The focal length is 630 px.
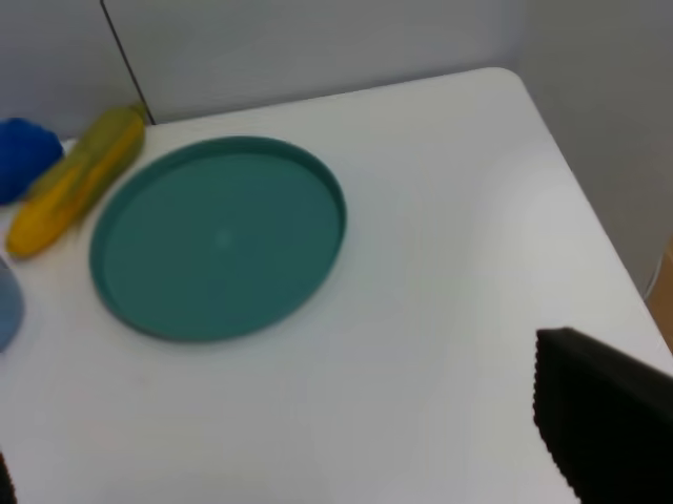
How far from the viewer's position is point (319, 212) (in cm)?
51.6

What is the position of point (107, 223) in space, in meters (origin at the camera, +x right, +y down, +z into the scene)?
(-0.185, -0.027, 0.522)

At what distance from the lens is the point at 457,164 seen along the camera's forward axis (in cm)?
53.5

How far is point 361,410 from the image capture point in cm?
39.5

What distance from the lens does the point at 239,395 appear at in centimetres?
41.0

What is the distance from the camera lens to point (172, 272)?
1.606ft

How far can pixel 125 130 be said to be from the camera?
22.94 inches

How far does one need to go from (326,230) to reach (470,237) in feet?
0.367

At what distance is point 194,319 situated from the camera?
45.7cm

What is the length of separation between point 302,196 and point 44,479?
277 millimetres

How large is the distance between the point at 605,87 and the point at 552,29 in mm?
100

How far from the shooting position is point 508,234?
478mm

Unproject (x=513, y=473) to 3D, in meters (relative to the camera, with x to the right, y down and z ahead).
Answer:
(0.102, 0.123, 0.362)

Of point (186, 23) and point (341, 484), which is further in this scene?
point (186, 23)

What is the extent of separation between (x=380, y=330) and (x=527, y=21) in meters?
0.340

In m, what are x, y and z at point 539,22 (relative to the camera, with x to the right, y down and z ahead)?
(0.189, -0.214, 0.586)

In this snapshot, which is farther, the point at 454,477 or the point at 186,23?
the point at 186,23

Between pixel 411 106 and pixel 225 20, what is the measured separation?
0.183 meters

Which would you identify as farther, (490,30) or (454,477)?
(490,30)

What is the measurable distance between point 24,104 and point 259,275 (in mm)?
318

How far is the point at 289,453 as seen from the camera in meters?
0.381
